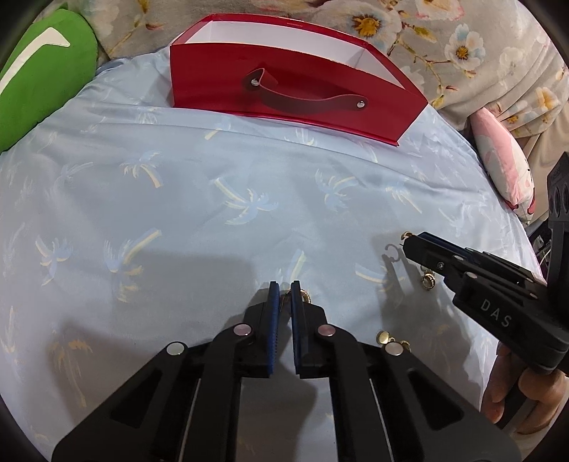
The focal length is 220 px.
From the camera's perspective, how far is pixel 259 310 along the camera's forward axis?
96 millimetres

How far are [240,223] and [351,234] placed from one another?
0.09m

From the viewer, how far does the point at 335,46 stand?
328 millimetres

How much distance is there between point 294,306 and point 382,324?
0.260ft

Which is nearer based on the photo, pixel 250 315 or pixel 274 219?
pixel 250 315

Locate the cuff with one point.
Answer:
(407, 236)

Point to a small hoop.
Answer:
[428,280]

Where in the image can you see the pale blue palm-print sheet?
[221,171]

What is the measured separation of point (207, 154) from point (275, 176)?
64 millimetres

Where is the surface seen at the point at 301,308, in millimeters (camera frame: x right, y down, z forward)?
(8, 35, 96)

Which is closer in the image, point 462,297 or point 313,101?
point 462,297

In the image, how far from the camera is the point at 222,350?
65 mm

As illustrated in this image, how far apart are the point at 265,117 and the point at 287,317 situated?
0.22 meters

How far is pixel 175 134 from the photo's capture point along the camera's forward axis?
180 millimetres

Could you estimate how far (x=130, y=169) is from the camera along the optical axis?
0.15 meters

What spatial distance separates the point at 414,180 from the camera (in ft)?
0.78

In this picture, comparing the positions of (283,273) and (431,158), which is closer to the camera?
(283,273)

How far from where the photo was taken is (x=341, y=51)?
33.9 cm

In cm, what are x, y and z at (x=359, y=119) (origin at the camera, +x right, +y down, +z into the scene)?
(10.0, -15.0, 25.4)

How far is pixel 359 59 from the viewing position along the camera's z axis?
35.2 centimetres
